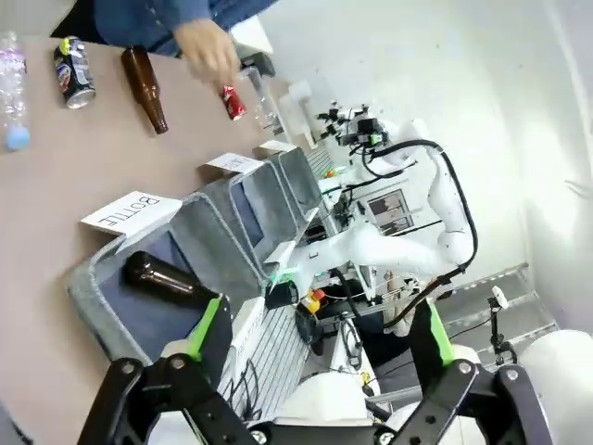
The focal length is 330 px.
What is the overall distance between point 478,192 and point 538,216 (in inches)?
26.97

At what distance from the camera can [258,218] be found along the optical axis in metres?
0.876

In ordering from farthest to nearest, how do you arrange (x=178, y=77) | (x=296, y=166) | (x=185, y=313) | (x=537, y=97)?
(x=537, y=97) → (x=296, y=166) → (x=178, y=77) → (x=185, y=313)

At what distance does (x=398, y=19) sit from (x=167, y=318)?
3228 millimetres

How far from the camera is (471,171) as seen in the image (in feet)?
9.928

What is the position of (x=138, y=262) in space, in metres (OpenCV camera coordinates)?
(-0.242, 0.034, 0.450)

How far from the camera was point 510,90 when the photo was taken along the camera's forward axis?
236.7 cm

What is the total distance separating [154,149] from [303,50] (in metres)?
2.823

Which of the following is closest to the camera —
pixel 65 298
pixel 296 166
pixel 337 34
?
pixel 65 298

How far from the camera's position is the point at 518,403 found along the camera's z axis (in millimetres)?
73

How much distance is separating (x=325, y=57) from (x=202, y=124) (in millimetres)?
2582

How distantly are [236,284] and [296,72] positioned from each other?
293.0cm

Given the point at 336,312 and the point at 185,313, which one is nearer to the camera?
the point at 185,313

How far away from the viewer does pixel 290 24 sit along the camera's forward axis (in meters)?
2.774

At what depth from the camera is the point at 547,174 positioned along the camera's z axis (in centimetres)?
229.3

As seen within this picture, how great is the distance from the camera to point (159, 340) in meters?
0.463

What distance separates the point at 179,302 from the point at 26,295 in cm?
25.4

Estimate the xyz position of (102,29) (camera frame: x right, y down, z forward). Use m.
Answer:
(-0.454, -0.476, 0.552)

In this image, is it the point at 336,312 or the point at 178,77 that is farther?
the point at 336,312

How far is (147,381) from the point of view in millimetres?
88

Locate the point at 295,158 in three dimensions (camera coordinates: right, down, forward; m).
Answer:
(-0.029, -0.286, 1.143)

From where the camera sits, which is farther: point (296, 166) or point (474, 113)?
point (474, 113)

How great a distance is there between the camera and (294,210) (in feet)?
3.036
